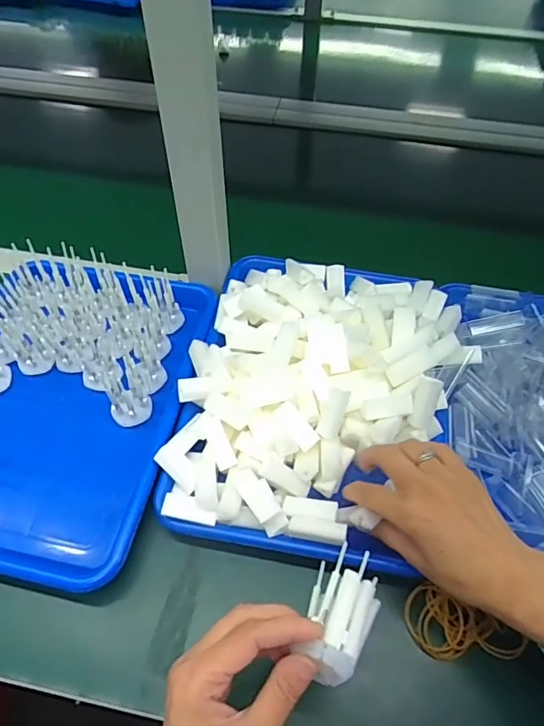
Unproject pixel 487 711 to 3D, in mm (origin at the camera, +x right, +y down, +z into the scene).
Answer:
(160, 258, 365)

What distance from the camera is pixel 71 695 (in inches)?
14.34

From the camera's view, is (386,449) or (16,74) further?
(16,74)

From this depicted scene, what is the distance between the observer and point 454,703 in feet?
1.20

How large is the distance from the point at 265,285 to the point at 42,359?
248mm

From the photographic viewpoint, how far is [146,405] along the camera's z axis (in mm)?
483

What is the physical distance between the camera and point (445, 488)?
35.5cm

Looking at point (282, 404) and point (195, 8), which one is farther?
point (282, 404)

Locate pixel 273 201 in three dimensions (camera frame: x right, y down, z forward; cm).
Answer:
(0.7, -67.8, 207.2)

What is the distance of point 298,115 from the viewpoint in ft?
4.43

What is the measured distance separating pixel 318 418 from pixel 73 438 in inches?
9.49

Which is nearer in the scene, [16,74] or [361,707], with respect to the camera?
[361,707]

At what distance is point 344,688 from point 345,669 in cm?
11.7

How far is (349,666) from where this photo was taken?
0.944ft

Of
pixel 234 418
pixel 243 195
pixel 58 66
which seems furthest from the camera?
pixel 243 195

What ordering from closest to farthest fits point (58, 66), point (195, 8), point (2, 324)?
1. point (195, 8)
2. point (2, 324)
3. point (58, 66)

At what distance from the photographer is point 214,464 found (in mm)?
428

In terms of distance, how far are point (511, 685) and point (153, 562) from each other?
0.969 ft

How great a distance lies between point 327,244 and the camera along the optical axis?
2.04 m

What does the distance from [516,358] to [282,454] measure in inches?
10.02

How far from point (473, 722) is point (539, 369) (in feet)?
0.98

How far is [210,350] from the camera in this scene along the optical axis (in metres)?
0.47

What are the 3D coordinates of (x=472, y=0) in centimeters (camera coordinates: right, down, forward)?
(63.9, -115.7, 157.2)
